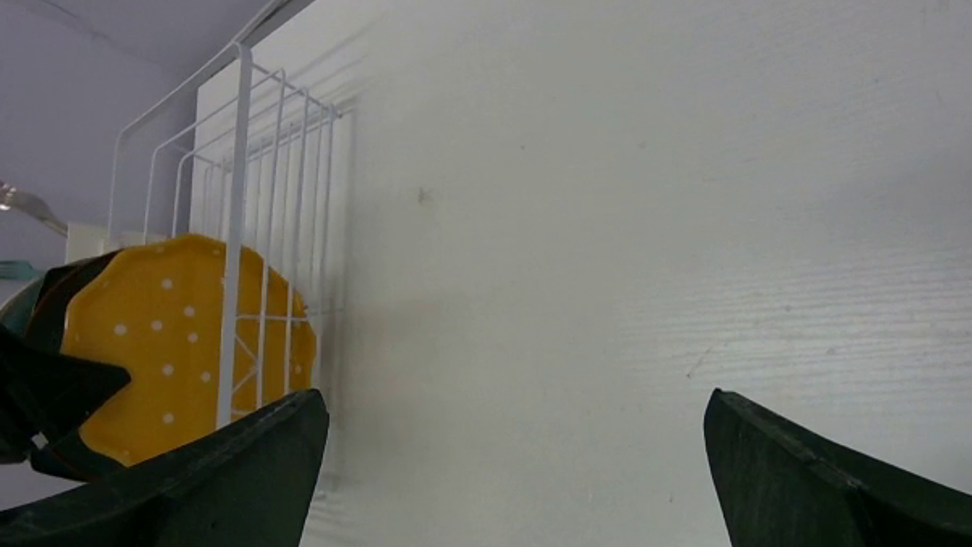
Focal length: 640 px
Would a 9 cm advance of the TCP along its approach vector fall short of the yellow plate seen at (154, 349)? (Y/N)
Y
